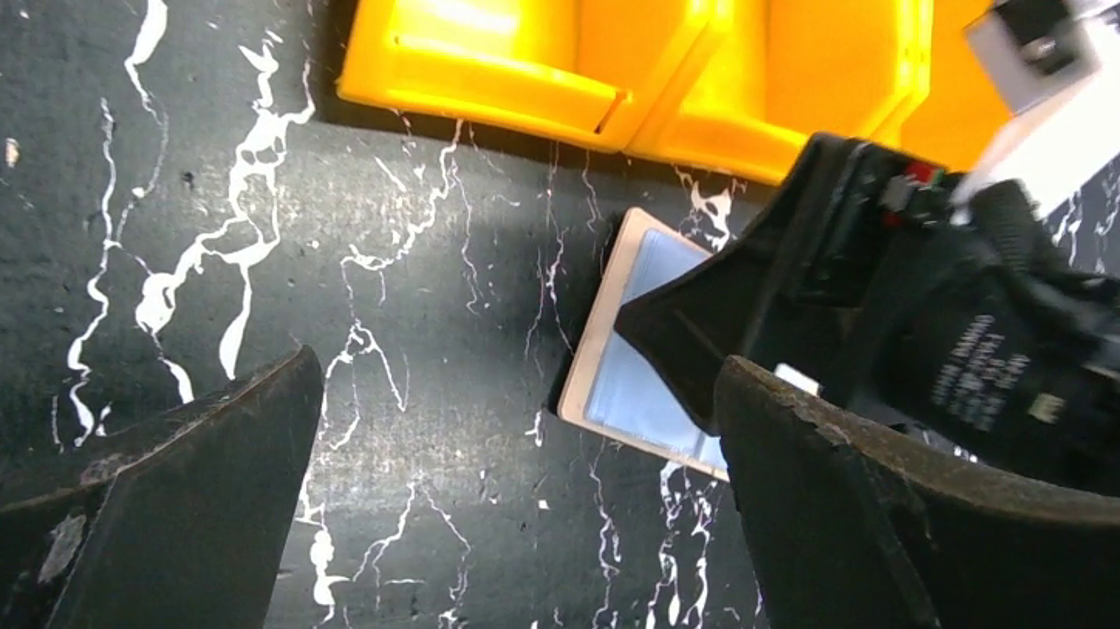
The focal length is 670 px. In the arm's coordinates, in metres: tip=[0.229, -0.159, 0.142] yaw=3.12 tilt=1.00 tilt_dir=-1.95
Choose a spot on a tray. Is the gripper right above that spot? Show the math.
Tray: pixel (545, 23)
Going straight down, the gripper lands at: (360, 346)
Offset right in the picture: about 0.080 m
Offset up in the picture: about 0.143 m
Picture right, in the arm's axes = (cos(yaw), sin(yaw)) = (cos(3.12), sin(3.12)) = (-1.000, 0.022)
Picture up, in the arm's axes = (-sin(yaw), cos(yaw)) = (-0.022, -1.000)
Move = offset right * picture right + offset up * picture up = 0.080 * (-1.000, 0.022) + 0.143 * (-0.022, -1.000) = (-0.083, -0.141) m
New position = tip + move = (0.229, -0.159) + (-0.083, -0.141) = (0.146, -0.300) m
Distance to move = sqrt((-0.083)^2 + (-0.141)^2) = 0.164 m
Lined up (within 0.02 m)? 0.164 >= 0.02, so no
